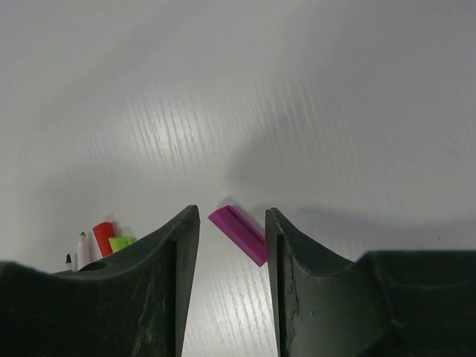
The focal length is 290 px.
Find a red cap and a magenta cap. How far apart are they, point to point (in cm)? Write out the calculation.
Red cap: pixel (103, 230), depth ≈ 20.7 cm
Magenta cap: pixel (227, 219), depth ≈ 16.9 cm
Gap across the image ≈ 9.2 cm
Depth gap = 20.7 - 16.9 = 3.8 cm
Straight-line distance = sqrt(gap across the image^2 + depth gap^2) = sqrt(9.2^2 + 3.8^2) = 10.0 cm
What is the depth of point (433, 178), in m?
0.136
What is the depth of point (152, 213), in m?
0.199
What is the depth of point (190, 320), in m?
0.195
